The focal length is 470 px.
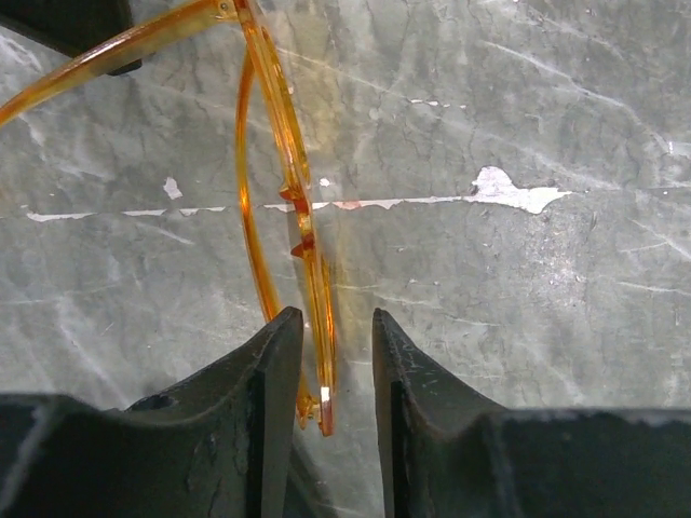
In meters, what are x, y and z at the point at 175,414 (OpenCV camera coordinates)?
(-0.025, 0.023, 0.068)

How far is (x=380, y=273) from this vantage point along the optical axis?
0.613 feet

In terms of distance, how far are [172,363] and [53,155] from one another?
0.096 meters

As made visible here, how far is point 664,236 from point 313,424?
0.531ft

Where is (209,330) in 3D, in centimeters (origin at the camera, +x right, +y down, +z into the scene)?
(-5.7, 3.0, 19.7)

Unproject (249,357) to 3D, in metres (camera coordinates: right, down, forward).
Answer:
(-0.020, 0.021, 0.099)

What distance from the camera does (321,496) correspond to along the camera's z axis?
21.1 centimetres

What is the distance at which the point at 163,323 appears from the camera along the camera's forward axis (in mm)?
197

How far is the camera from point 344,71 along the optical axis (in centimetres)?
17.2

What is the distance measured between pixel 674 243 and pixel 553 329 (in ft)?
0.185

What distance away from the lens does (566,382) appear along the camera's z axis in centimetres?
19.2

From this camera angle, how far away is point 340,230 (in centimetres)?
18.4

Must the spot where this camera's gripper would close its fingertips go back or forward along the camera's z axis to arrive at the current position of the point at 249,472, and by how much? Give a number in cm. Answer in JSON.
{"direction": "back", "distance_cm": 7.4}

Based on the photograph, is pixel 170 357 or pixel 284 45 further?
pixel 170 357

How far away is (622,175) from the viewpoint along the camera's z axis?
6.82 inches

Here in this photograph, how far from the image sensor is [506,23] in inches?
6.49

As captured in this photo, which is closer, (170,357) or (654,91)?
(654,91)

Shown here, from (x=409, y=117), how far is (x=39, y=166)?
14.7cm

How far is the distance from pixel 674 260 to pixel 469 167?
0.293 feet

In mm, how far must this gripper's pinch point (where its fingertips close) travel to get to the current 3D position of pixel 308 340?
49

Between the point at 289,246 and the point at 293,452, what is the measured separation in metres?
0.093

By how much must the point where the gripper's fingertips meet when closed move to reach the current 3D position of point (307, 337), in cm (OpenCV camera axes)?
(-1.3, 1.4, 4.4)

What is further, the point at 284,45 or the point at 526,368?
the point at 526,368

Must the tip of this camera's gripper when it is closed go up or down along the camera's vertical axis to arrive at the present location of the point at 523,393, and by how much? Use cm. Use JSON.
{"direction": "down", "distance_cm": 3.8}

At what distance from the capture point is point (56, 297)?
19.8 cm
